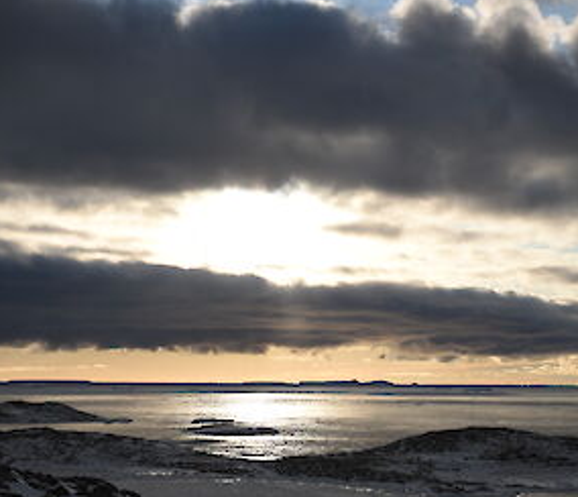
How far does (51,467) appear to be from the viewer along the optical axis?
41.3m

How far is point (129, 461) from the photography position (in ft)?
142

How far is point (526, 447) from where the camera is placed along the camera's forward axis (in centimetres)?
5072

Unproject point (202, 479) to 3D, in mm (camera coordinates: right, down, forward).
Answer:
(-4107, 11022, 35622)

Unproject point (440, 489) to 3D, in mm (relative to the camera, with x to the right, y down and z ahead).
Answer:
(7233, 11571, 35684)

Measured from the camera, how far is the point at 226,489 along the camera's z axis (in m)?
31.5

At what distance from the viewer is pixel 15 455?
1734 inches

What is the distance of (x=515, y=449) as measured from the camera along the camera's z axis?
166 feet

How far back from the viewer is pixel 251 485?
109 ft

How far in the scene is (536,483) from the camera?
39899 mm

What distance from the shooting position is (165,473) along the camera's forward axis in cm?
3841

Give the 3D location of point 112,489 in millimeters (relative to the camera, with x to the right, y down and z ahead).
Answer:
(-4550, 6266, 19395)
